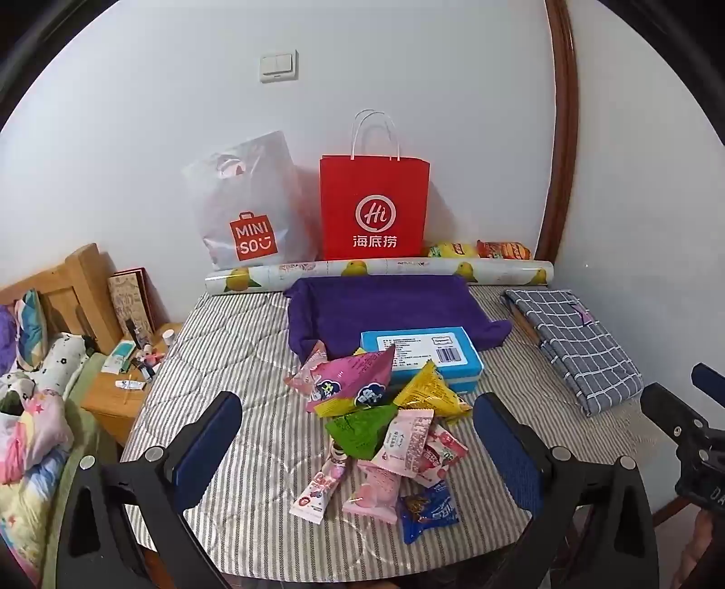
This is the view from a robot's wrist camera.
- Depth to the spot at [437, 379], please.
1: 0.307 m
2: 0.514 m
- 1
- Distance, the spot at [213, 354] to the spot at [511, 430]?
1: 0.100 m
2: 0.458 m
3: 0.276 m
4: 0.166 m
- 2
- Order the spot at [549, 428] and the spot at [511, 430] by distance to the camera: which is closest?
1: the spot at [549, 428]
2: the spot at [511, 430]
- 2
- How far is the spot at [157, 236] from me, looking through this camera?
1: 0.624 m
2: 2.548 m
3: 1.595 m
4: 0.998 m
- 1
- The spot at [437, 379] is how far from the spot at [549, 428]?
1: 0.206 m
2: 0.440 m
- 1
- Which of the spot at [178, 325] and the spot at [213, 354] is at the greater distance from the camera?
1: the spot at [213, 354]
2: the spot at [178, 325]
- 2
- How far off is the spot at [318, 457] from whoever took this picture?
1: 0.158 m
2: 0.293 m
- 2
- How far would I have to move to get from the spot at [178, 325] to the spot at [318, 457] in a straight line?
1: 0.725 m
2: 1.245 m
- 1
